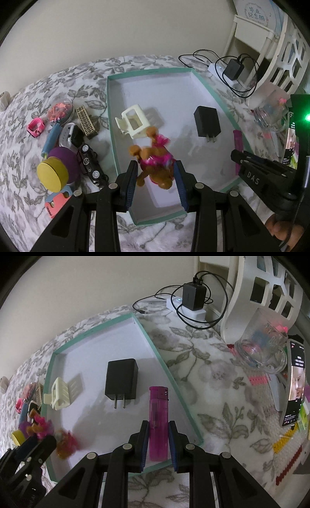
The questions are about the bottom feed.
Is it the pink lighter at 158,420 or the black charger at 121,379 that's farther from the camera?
black charger
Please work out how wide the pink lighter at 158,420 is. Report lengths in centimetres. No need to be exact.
2
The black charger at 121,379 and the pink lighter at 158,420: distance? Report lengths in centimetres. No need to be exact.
7
